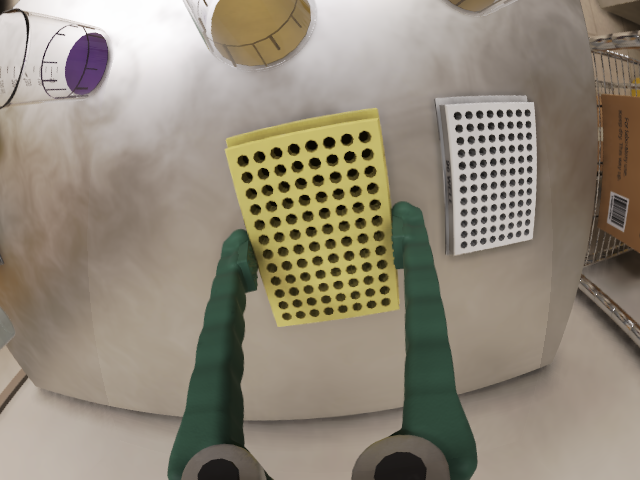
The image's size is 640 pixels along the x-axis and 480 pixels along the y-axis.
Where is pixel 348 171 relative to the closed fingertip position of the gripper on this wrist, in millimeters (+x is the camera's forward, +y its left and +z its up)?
(-16, -14, 34)

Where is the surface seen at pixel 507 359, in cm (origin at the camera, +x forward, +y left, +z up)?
(29.0, -22.8, -14.5)

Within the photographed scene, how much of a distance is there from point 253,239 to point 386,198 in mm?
76

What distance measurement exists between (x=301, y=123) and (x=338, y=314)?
0.116m

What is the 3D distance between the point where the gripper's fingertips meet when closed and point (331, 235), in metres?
0.014

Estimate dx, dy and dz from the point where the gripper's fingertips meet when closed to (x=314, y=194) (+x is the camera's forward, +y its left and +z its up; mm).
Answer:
(-22, 4, 21)

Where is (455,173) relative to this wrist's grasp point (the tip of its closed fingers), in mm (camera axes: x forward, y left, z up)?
(20, -96, 45)

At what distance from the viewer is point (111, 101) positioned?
0.186 metres

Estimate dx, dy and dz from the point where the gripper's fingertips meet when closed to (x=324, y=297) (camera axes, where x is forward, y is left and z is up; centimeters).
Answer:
(1.1, -0.1, -3.9)

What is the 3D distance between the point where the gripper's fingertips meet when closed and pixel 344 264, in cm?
2.2

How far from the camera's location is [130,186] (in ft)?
0.709

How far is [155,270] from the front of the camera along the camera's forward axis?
9.77 inches

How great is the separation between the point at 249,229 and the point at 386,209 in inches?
2.96

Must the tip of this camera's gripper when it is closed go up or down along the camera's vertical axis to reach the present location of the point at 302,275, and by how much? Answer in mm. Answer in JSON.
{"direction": "down", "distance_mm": 24}

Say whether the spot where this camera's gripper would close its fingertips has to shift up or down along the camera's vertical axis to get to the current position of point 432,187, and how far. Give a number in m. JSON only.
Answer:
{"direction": "up", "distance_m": 0.037}

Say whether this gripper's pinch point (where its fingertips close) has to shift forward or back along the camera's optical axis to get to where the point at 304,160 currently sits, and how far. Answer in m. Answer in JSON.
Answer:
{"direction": "back", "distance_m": 0.028}

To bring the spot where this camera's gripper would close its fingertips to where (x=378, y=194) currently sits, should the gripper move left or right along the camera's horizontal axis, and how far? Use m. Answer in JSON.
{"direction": "right", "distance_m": 0.029}

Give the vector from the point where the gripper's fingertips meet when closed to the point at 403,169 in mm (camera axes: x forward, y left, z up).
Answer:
(35, -60, 49)

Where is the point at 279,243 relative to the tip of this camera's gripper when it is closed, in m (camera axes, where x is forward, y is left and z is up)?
(-0.010, 0.024, -0.005)

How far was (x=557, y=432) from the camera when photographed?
21.8 centimetres
